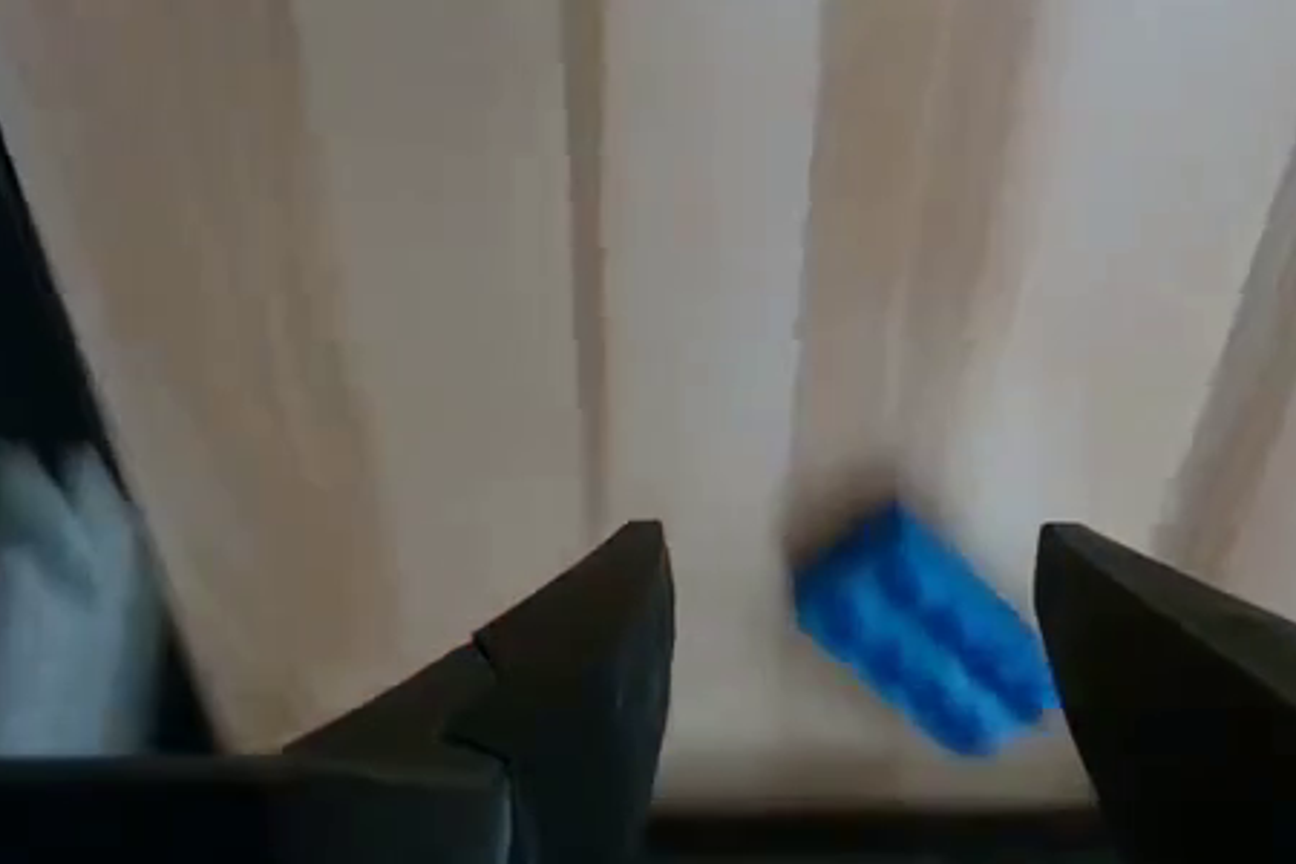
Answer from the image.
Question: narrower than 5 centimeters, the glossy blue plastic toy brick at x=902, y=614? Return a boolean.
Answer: True

